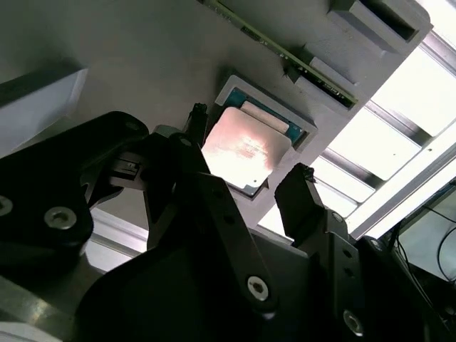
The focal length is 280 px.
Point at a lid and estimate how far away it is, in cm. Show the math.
Pixel: (246, 149)
Edges: (211, 129), (272, 171)
Size in pixels = sqrt((272 - 211)**2 + (171 - 129)**2) = 74 px
Actual size ~ 4.3 cm
Distance from the camera = focal length * actual size / size in pixels = 280 * 4.3 / 74 = 16.3 cm
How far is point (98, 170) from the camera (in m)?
0.09
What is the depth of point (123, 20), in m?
0.14
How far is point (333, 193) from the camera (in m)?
0.20
